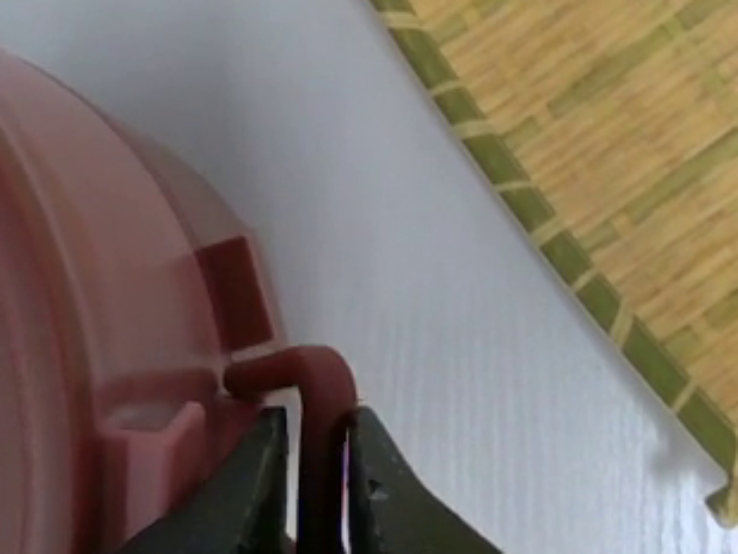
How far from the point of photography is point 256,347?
169 mm

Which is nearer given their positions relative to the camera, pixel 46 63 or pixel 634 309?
pixel 634 309

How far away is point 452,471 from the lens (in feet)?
0.849

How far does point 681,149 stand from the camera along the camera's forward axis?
251mm

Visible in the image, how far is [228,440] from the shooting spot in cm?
14.0

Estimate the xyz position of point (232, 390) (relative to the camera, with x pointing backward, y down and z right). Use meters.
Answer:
(-0.153, 0.019, -0.022)

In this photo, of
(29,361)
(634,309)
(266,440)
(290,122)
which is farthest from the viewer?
(290,122)

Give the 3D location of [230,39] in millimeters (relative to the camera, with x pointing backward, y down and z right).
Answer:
(-268, -68, -40)

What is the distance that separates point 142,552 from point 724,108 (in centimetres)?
21.1

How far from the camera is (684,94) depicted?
0.825ft

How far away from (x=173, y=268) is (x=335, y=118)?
0.417 feet

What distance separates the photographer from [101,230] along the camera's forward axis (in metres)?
0.122

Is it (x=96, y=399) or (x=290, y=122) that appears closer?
(x=96, y=399)

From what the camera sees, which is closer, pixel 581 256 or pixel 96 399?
pixel 96 399

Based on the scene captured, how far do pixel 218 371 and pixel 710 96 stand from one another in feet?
0.534

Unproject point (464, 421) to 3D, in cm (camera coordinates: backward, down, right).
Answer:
(-25.9, 4.0, 2.6)

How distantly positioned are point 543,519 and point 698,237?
86mm

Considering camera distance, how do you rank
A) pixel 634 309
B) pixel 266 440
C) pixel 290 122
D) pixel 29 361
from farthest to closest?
pixel 290 122 → pixel 634 309 → pixel 266 440 → pixel 29 361

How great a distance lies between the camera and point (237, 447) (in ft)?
0.418

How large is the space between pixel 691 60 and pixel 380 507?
0.188 metres

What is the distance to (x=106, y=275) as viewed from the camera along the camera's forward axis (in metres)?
0.117

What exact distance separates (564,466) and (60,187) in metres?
0.180

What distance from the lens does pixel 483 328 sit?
259 mm
